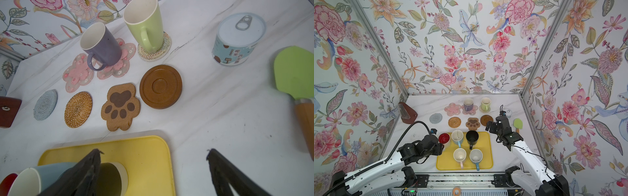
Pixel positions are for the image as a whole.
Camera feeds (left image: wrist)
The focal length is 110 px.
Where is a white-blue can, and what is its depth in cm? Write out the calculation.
Pixel: (238, 41)
Edge pixels: (218, 26), (253, 49)
Size in pixels = √((253 − 218)² + (49 − 26)²) = 42 px
Actual size ≈ 7.5 cm
Distance from the camera = focal length × actual size / size in pixels = 110 × 7.5 / 42 = 19.6 cm
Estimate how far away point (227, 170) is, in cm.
7.1
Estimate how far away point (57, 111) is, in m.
0.377
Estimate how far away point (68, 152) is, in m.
0.302
